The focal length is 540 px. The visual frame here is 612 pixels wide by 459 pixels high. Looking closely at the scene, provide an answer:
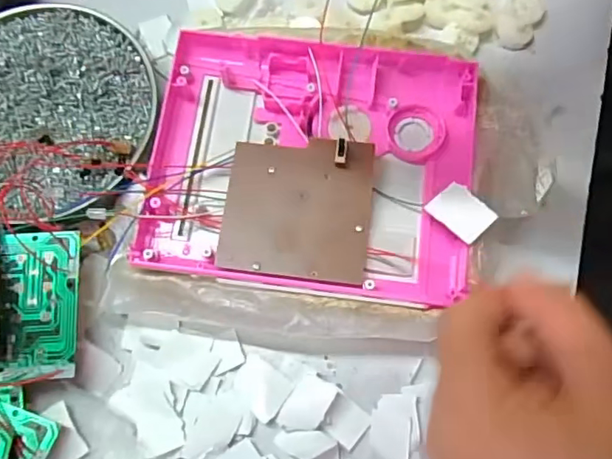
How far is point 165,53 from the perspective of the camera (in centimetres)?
34.2

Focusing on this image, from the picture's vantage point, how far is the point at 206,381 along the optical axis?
0.932 ft

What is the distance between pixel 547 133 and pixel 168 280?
0.769 ft

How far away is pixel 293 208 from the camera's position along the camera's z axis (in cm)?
27.4

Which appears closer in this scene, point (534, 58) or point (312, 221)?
point (312, 221)

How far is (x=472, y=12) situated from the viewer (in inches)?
13.15

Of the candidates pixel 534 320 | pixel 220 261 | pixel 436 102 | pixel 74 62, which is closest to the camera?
pixel 534 320

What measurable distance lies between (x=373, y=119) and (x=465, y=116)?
0.049 m

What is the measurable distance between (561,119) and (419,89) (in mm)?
96

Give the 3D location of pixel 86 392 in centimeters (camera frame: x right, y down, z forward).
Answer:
(-11.6, 8.6, 28.4)

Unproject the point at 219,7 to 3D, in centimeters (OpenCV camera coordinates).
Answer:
(-5.5, -14.3, 34.6)

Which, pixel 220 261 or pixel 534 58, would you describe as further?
pixel 534 58

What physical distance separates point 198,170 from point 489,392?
17.3 cm

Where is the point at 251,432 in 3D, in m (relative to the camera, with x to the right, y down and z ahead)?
(-0.028, 0.104, 0.276)

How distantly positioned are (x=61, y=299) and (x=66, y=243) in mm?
29

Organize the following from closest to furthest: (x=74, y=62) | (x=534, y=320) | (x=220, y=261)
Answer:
(x=534, y=320), (x=220, y=261), (x=74, y=62)

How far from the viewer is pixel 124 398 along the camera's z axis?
0.282 metres

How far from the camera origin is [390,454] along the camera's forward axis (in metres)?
0.272

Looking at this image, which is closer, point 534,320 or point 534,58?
point 534,320

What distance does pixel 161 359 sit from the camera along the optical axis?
0.285 metres

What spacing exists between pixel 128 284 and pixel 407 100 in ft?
0.575

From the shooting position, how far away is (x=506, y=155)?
10.94 inches

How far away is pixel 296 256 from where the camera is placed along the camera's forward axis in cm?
26.7
